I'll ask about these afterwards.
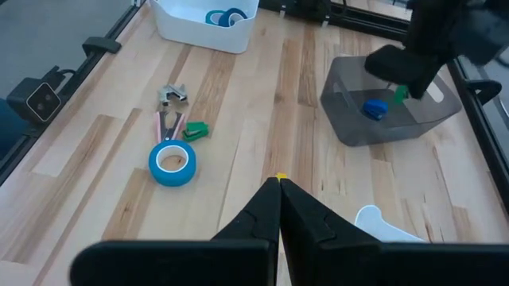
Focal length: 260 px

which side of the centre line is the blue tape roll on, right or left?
left
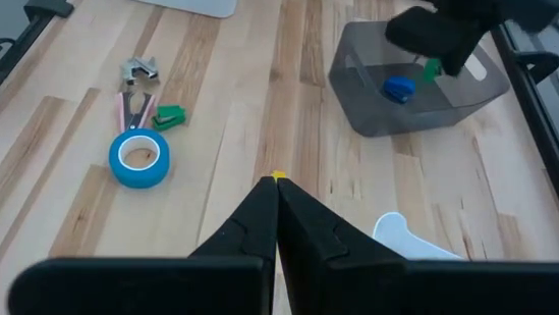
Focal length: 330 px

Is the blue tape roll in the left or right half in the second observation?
left
